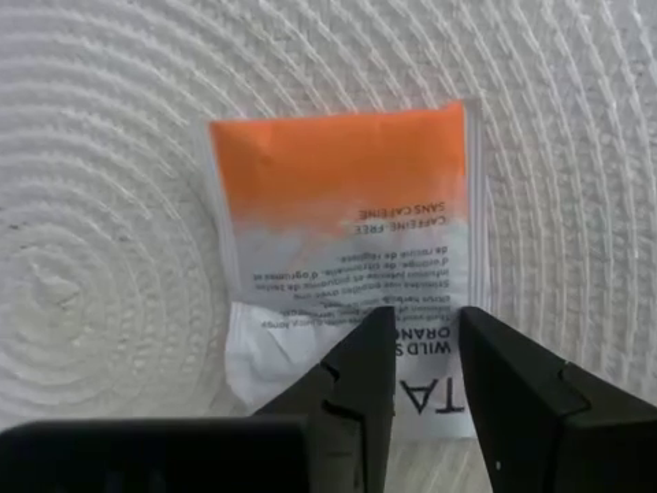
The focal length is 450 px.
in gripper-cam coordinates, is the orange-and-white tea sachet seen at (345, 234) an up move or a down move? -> Shift up.
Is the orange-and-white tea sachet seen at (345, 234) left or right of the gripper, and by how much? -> 22 millimetres left to line up with the orange-and-white tea sachet seen at (345, 234).
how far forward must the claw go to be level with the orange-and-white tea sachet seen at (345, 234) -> Around 9 millimetres forward.
